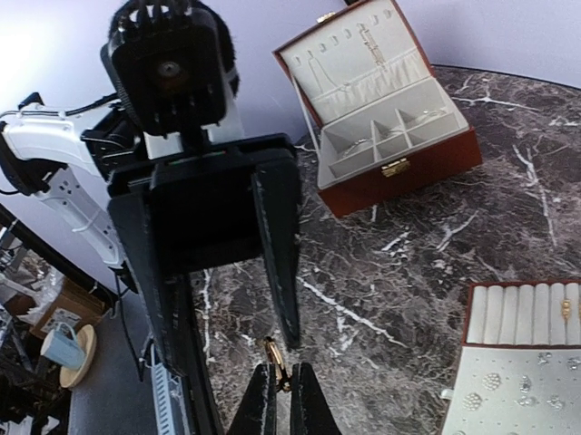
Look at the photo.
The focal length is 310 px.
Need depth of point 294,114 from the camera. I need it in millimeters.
That's 747 millimeters.

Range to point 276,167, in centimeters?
Approximately 14.2 centimeters.

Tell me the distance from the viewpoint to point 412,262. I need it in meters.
0.335 meters or so.

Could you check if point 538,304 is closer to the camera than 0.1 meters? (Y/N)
N

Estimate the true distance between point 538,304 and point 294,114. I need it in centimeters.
Close to 67.0 centimeters.

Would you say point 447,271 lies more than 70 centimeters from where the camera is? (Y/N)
N

